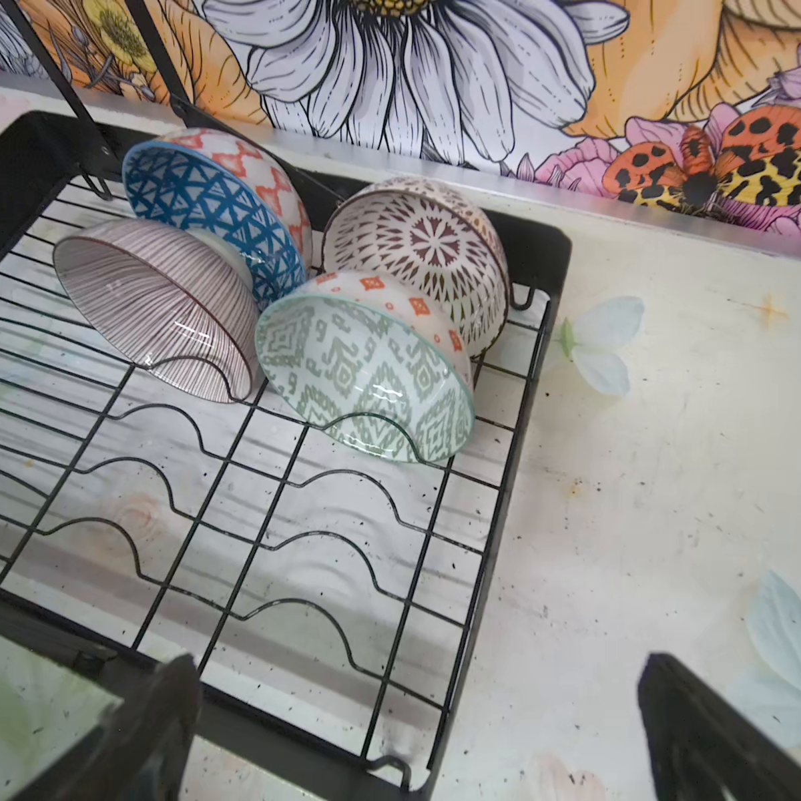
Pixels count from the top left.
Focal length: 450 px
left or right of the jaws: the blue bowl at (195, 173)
Left
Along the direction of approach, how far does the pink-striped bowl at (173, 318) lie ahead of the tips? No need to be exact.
9 inches
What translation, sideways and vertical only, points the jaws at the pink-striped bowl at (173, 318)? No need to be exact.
Left by 6 inches / up by 0 inches
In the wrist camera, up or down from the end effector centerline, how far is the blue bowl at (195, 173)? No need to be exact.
Up by 4 inches
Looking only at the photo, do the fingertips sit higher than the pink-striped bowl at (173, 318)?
No
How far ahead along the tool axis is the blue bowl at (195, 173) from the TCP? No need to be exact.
9 inches
